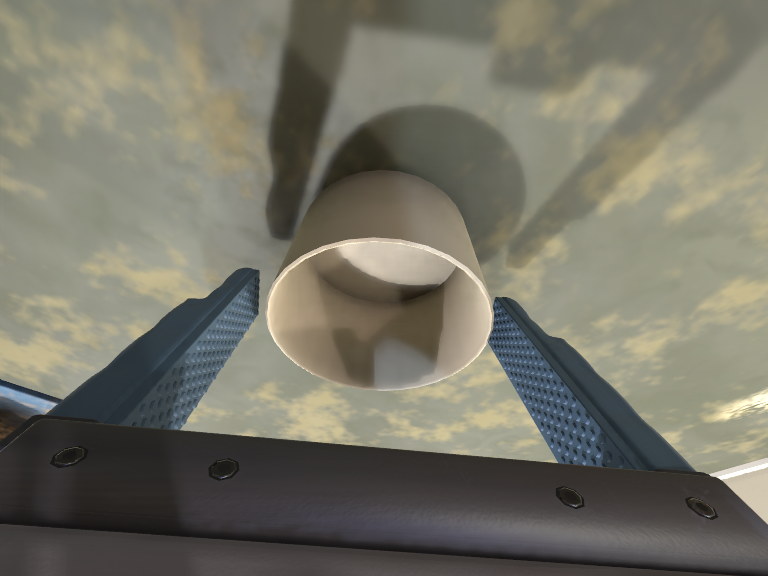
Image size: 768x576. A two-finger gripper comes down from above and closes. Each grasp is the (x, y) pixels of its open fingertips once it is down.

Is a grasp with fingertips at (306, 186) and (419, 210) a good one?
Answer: No

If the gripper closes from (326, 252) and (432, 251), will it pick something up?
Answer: No

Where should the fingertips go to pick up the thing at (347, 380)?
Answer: [[233, 245], [339, 275]]

